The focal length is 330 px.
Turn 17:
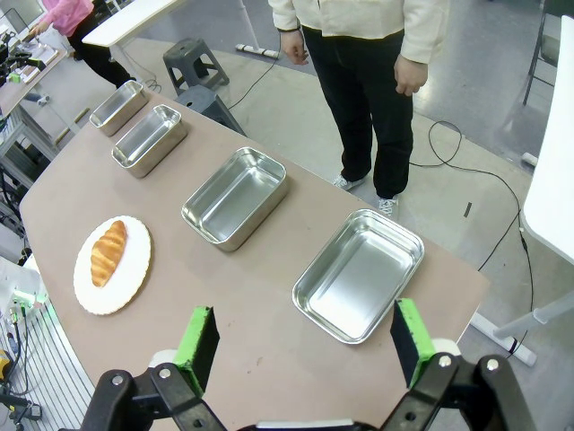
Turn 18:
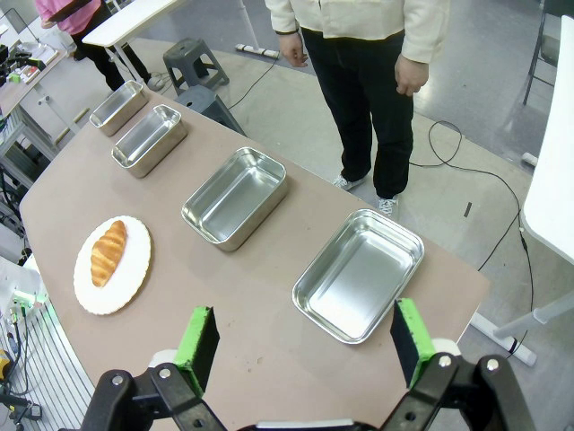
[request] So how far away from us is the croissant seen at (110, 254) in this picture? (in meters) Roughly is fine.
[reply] 0.59 meters
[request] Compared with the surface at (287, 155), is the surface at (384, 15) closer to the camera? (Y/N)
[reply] Y
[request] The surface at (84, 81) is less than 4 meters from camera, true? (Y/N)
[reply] Y
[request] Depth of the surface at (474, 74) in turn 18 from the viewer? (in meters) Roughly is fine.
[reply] 1.64 meters
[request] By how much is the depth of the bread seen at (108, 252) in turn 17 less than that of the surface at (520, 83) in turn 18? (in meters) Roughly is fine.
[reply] 0.90 meters
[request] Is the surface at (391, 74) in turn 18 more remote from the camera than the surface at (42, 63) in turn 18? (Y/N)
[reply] N
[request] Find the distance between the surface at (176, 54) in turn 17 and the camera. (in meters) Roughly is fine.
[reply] 1.74 meters
